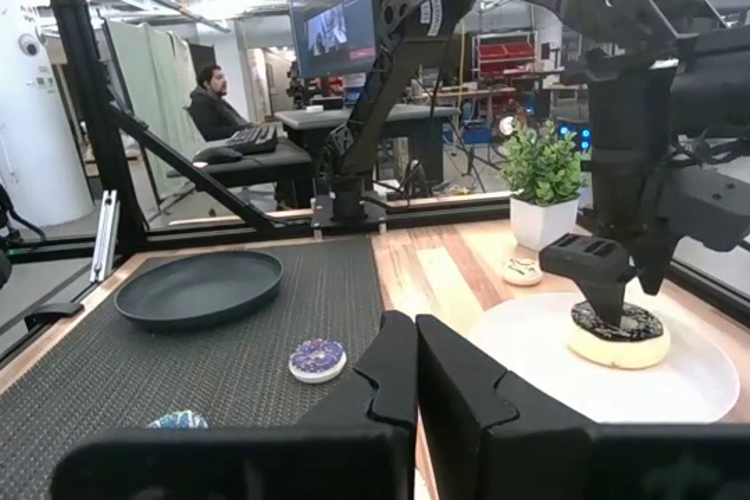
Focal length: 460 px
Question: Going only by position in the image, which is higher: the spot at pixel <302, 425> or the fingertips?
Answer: the fingertips

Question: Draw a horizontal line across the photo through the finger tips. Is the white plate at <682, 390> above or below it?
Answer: below

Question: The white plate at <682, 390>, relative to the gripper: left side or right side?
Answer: right

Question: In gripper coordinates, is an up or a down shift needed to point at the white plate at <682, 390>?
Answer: down

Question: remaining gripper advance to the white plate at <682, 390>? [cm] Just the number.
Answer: 18.2

